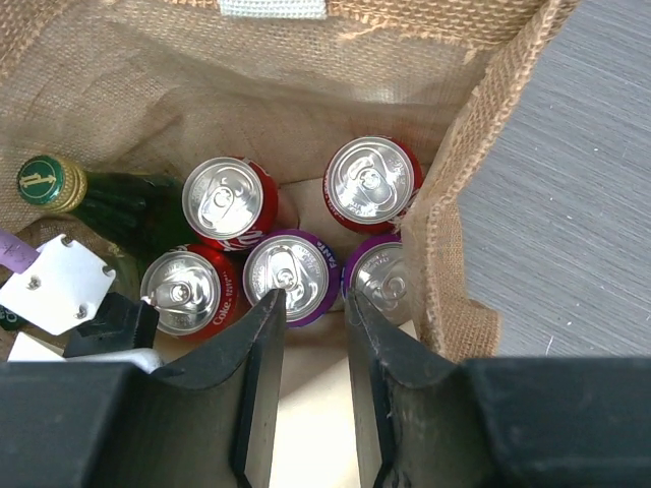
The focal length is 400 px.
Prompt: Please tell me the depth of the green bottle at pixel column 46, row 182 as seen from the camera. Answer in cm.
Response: 19.2 cm

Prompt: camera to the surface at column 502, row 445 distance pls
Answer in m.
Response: 0.030 m

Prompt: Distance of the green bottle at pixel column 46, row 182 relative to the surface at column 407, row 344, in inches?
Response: 7.5 in

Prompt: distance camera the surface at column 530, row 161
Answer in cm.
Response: 34.7 cm

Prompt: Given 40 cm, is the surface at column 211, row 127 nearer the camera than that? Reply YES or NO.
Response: YES

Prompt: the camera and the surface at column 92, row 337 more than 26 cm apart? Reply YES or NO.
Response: NO

